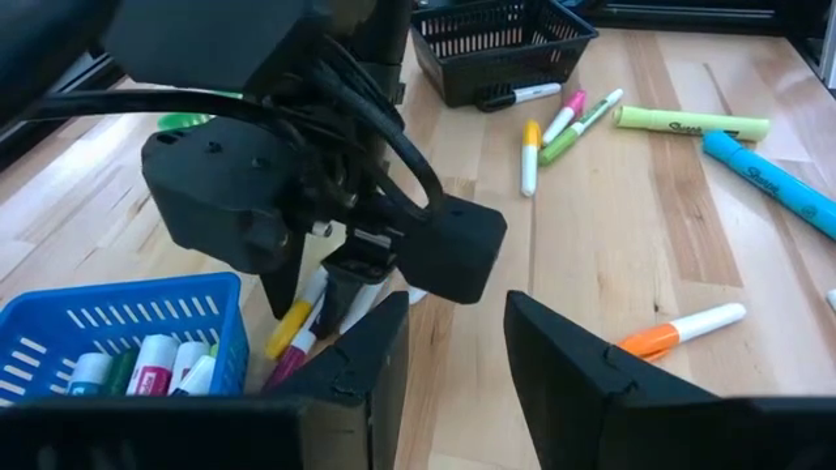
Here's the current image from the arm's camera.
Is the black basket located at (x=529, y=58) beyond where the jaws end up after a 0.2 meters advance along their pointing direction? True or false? true
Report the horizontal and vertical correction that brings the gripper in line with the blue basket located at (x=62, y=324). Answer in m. 0.195 meters to the left, 0.060 meters down
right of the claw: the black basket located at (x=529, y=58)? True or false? true
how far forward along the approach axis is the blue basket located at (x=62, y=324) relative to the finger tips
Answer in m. approx. 0.091 meters
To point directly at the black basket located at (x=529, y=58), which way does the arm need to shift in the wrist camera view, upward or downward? up
